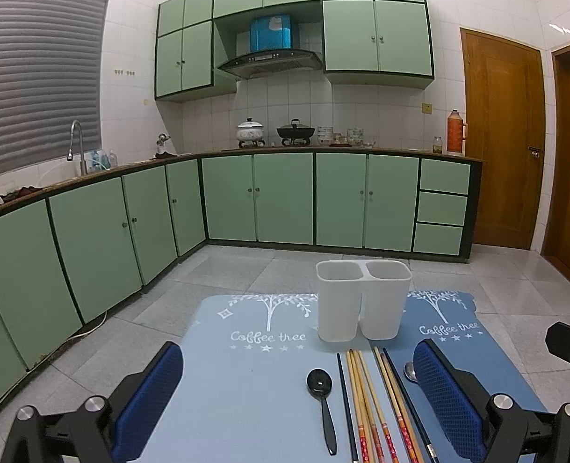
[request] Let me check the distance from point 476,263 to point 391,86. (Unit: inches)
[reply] I get 63.3 inches.
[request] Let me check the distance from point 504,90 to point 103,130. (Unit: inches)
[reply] I get 132.4 inches.
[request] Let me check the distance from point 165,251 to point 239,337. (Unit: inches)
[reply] I get 62.3 inches.
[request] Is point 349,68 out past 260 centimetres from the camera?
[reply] No
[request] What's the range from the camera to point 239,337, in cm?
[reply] 47.5 centimetres from the camera.
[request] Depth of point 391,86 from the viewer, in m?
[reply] I'd estimate 2.099 metres.
